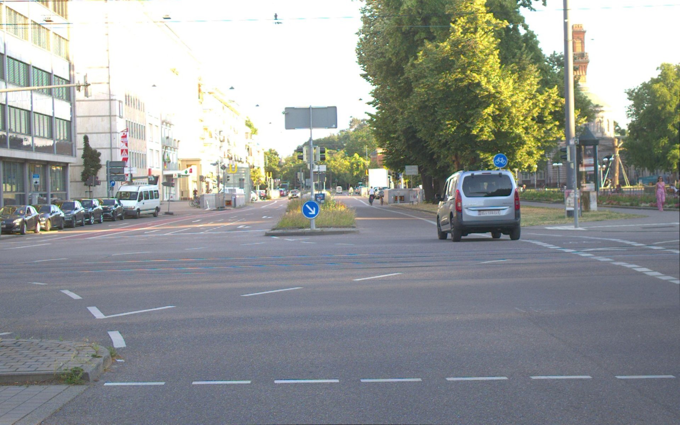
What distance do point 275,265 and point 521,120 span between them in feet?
118

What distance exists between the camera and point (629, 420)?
8.27 m

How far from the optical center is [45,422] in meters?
8.22

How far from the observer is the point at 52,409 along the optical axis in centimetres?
870

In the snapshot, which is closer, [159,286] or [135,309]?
[135,309]

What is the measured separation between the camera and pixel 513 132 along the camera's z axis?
59053mm

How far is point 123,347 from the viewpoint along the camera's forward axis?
12.3 m

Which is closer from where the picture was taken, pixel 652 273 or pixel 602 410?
pixel 602 410

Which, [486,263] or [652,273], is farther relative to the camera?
[486,263]

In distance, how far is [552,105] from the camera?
2385 inches

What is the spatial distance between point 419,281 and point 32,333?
7.52 m

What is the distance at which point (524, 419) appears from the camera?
8.37 metres

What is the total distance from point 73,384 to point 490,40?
50.0 meters

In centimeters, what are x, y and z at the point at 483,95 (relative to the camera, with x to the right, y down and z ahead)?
(717, -553, 5971)

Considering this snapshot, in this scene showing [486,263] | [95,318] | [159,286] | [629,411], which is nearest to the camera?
[629,411]

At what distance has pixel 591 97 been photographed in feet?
202

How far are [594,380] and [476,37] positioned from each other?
50.1 metres

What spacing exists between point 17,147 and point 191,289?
63341 millimetres

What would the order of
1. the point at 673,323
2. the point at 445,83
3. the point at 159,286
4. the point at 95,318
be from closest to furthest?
1. the point at 673,323
2. the point at 95,318
3. the point at 159,286
4. the point at 445,83

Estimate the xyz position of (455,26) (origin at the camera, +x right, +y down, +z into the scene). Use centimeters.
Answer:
(656, -1007, 6786)

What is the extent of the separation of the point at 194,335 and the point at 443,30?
188ft

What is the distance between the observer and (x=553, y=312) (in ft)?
49.8

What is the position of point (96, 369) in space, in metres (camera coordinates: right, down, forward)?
(-1.97, 1.32, 9.93)
